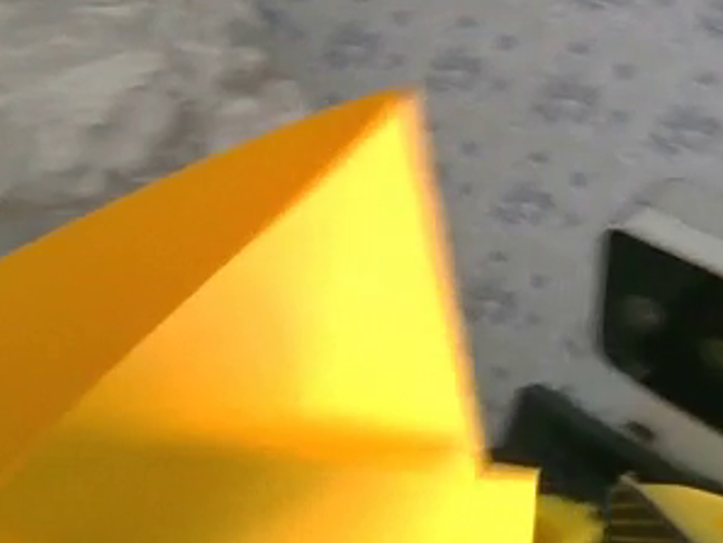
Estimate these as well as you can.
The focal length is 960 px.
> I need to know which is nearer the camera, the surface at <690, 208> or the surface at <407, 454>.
surface at <407, 454>
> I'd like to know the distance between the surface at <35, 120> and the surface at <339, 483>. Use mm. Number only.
404
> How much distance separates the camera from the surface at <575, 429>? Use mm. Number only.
235
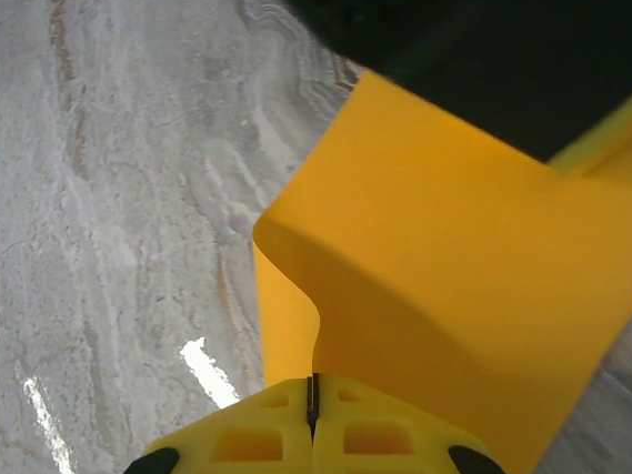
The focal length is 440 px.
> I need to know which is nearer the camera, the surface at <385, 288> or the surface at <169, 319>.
surface at <385, 288>
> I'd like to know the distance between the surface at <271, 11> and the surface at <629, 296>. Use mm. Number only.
146
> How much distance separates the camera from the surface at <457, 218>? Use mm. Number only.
118
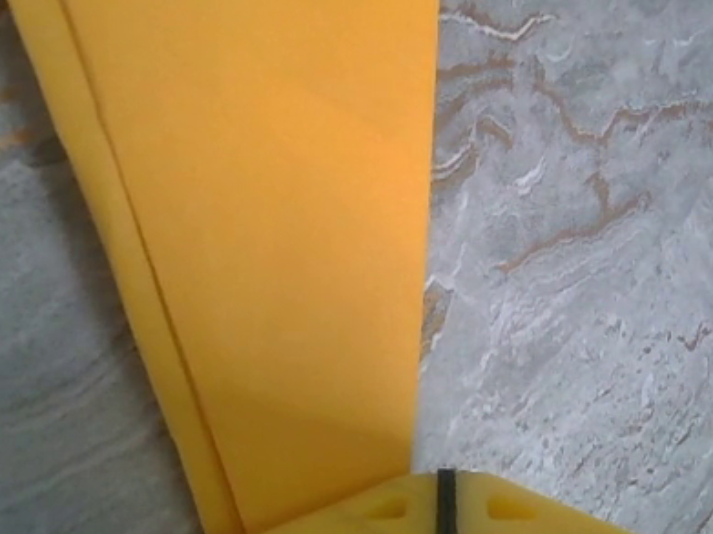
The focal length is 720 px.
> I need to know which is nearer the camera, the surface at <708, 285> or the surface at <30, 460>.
surface at <30, 460>
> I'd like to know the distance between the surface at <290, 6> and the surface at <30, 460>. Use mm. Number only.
50
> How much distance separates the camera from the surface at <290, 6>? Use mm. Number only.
74
